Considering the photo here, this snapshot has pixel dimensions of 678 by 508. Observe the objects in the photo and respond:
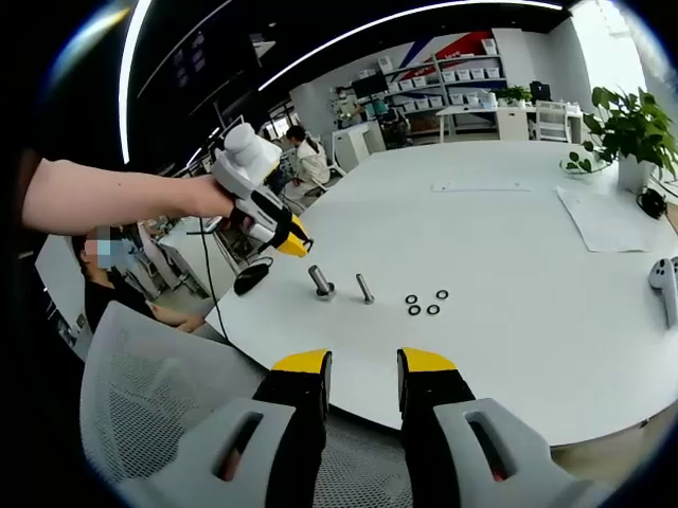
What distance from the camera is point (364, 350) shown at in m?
0.294

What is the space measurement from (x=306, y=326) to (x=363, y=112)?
5396 millimetres

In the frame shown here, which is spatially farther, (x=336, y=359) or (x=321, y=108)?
(x=321, y=108)

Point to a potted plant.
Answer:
(625,127)

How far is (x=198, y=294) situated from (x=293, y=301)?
226.9 cm

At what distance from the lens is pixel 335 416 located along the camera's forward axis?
22.7 centimetres

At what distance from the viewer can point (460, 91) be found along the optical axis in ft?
13.716

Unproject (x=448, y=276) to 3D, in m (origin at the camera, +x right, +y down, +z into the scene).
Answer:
(0.161, 0.042, 0.347)

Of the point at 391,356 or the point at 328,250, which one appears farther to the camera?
the point at 328,250

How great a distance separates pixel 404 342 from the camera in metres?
0.284

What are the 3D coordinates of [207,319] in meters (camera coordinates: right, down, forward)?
(-0.385, 0.178, 0.476)

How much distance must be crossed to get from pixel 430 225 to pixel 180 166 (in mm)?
6679

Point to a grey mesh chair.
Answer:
(159, 392)

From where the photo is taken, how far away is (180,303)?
204.5 cm

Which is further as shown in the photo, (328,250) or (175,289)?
(175,289)

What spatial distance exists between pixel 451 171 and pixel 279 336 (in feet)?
2.361

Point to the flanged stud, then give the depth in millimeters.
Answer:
[320, 283], 393 millimeters

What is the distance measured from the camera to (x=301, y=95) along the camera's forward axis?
542.9 centimetres

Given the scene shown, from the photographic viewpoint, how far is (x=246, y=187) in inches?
9.87

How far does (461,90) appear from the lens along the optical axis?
4145mm

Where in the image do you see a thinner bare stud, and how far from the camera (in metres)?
(364, 288), 0.350 metres

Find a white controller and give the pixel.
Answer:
(662,280)
